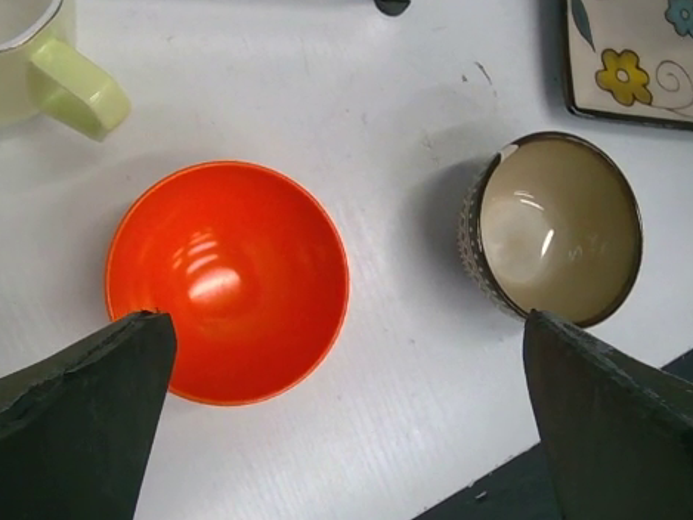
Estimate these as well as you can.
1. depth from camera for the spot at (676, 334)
Maybe 44.8 cm.
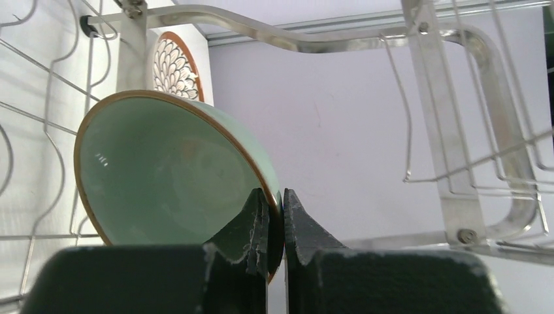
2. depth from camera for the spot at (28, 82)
Maybe 23.8 cm.
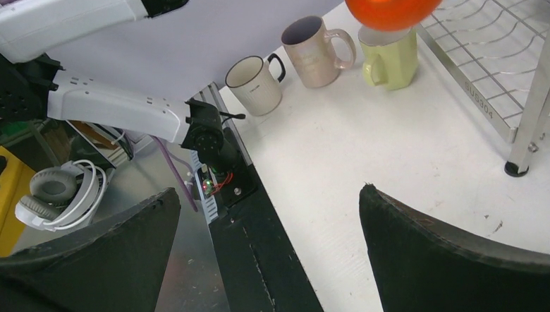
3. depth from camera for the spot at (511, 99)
Maybe 42.4 cm.
